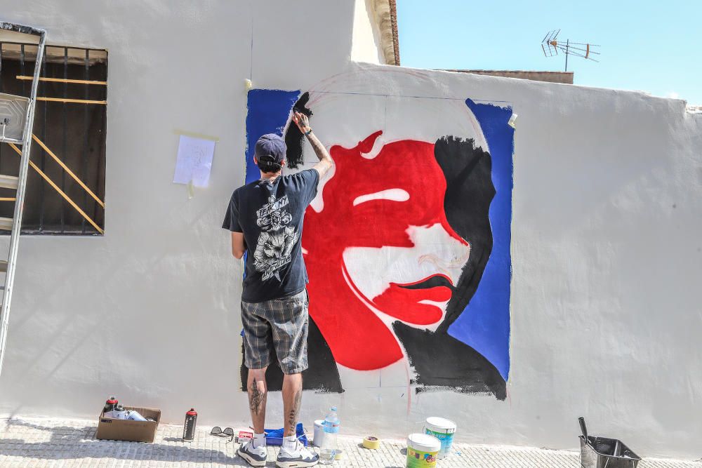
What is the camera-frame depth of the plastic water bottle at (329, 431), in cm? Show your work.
Edge pixels: (333, 406), (327, 464)
Real size across the line of sight: about 35.5 cm
Size in pixels = sqrt((333 - 327)^2 + (464 - 406)^2) = 58 px
Focal length: about 580 px
Depth = focal length * real size / size in pixels = 580 * 35.5 / 58 = 355.0 cm
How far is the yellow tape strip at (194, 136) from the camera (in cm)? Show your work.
Edge pixels: (174, 131), (219, 139)
Real size across the line of sight: about 29.1 cm
Size in pixels = sqrt((219 - 174)^2 + (139 - 131)^2) = 46 px
Depth = focal length * real size / size in pixels = 580 * 29.1 / 46 = 366.9 cm
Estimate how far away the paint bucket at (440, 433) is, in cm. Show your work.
Edge pixels: (440, 417), (440, 458)
Real size across the line of sight: about 26.6 cm
Size in pixels = 458 - 417 = 41 px
Depth = focal length * real size / size in pixels = 580 * 26.6 / 41 = 376.3 cm
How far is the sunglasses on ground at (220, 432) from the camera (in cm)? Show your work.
Edge pixels: (210, 432), (234, 434)
Real size across the line of sight: about 15.3 cm
Size in pixels = sqrt((234 - 210)^2 + (434 - 432)^2) = 24 px
Depth = focal length * real size / size in pixels = 580 * 15.3 / 24 = 369.8 cm
